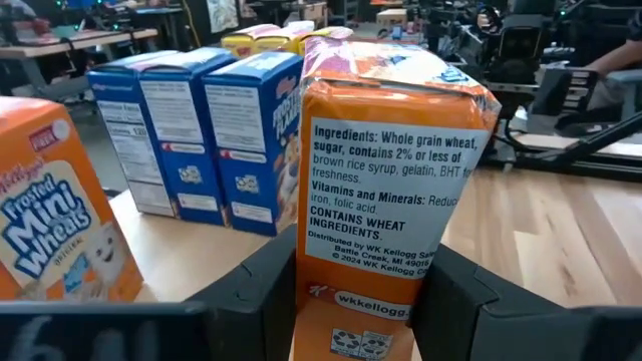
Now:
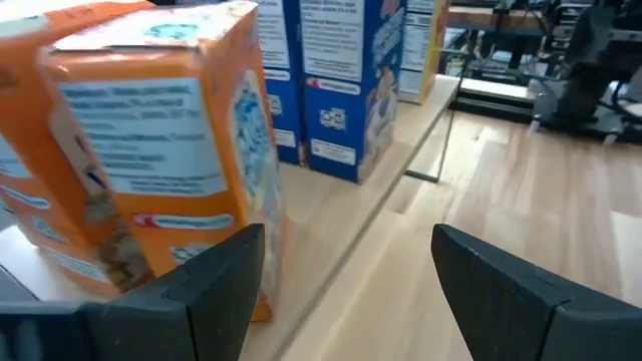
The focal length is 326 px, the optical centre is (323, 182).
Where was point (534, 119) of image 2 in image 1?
hidden
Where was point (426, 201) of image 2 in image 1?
hidden
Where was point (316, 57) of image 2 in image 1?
[225, 133]
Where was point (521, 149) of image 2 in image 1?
hidden
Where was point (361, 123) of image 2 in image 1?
[272, 186]
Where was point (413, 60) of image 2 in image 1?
hidden
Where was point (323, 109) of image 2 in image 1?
[238, 176]
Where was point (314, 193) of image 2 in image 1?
[237, 251]
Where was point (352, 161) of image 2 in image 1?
[269, 219]
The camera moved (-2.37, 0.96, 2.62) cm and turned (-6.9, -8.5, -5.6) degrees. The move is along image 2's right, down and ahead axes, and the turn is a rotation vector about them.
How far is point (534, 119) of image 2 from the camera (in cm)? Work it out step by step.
Same point in image 1: hidden, so can't triangulate
Depth ≈ 56.1 cm
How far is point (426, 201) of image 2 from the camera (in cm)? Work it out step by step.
Same point in image 1: hidden, so can't triangulate
Depth ≈ 43.3 cm
